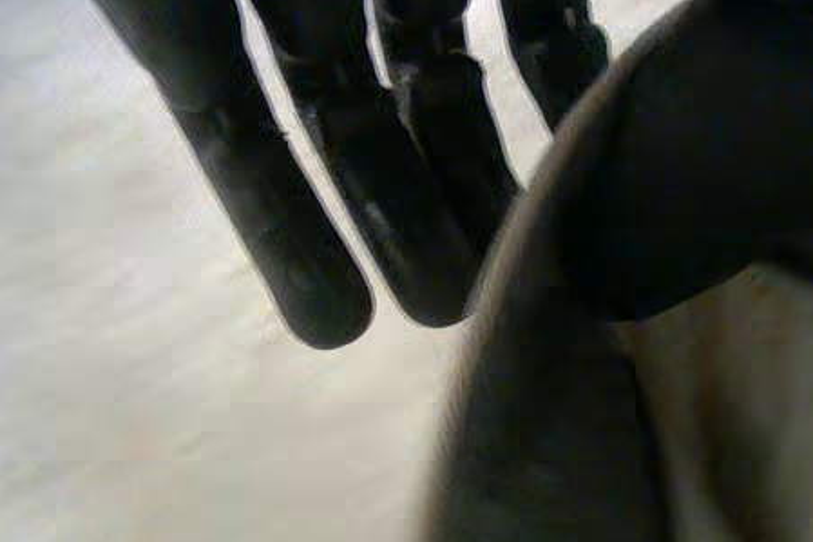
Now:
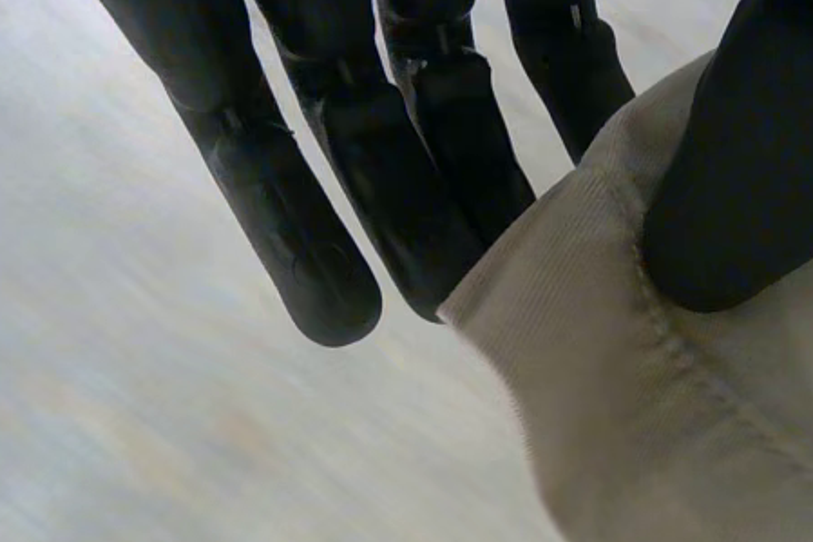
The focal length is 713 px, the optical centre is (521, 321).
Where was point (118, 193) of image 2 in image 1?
[395, 476]
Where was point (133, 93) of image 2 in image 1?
[413, 384]
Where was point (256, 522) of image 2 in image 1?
out of view
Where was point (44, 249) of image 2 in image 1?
[331, 524]
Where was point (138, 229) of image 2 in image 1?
[410, 511]
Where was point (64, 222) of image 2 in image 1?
[349, 500]
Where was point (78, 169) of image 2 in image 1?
[364, 452]
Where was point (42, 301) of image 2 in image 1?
out of view
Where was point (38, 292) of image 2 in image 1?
out of view
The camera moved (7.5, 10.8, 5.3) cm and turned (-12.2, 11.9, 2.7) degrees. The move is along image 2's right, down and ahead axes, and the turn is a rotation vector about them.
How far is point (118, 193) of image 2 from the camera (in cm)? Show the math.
Same point in image 1: (395, 476)
Lens distortion: small
Without the rotation = (395, 476) rotated by (12.2, -11.9, -2.7) degrees = (243, 335)
Parallax in y = 335 - 193 = 142 px
Pixels from centre = 335 - 321 = 14 px
Depth = (focal length · move down - pixels from centre · move ahead) / parallax = (713 · 10.8 - 14 · 5.3) / 142 = (7700.4 - 74.2) / 142 = 7626.2 / 142 = 53.7 cm
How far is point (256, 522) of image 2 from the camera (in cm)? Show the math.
Same point in image 1: out of view, so can't triangulate
Depth ≈ 49.6 cm
